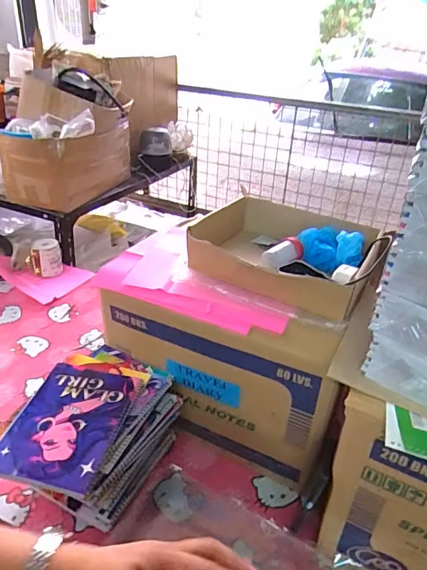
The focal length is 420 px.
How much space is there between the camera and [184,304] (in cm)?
64.8

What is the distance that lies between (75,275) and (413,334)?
3.348ft

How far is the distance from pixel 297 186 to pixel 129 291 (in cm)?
128.1

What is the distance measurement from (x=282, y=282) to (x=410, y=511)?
32.6 centimetres

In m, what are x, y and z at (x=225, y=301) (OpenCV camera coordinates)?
(0.019, 0.024, 0.640)

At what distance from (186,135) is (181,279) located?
1.29 meters

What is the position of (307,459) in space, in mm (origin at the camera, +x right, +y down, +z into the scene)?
(151, 279, 678)

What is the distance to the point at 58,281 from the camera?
4.077 feet

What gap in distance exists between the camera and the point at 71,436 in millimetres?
578

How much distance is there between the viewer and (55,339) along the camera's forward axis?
101.5 cm

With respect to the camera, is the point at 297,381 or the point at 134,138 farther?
the point at 134,138

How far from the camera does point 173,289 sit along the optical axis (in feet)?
2.19

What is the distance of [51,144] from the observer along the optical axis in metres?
1.17

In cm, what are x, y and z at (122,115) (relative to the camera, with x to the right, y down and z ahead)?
(-27.8, -51.6, 128.8)

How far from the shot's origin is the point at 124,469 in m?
0.62

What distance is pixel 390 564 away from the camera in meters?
0.57

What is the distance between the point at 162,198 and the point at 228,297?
153.3 centimetres

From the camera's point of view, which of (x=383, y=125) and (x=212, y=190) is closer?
(x=383, y=125)

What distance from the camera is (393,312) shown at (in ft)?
1.56

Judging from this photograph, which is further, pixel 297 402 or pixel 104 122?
pixel 104 122

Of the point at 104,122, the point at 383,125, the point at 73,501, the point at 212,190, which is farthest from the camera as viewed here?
the point at 212,190

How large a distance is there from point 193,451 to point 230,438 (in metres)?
0.09

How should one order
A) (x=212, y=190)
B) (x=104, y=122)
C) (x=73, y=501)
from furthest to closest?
(x=212, y=190) > (x=104, y=122) > (x=73, y=501)
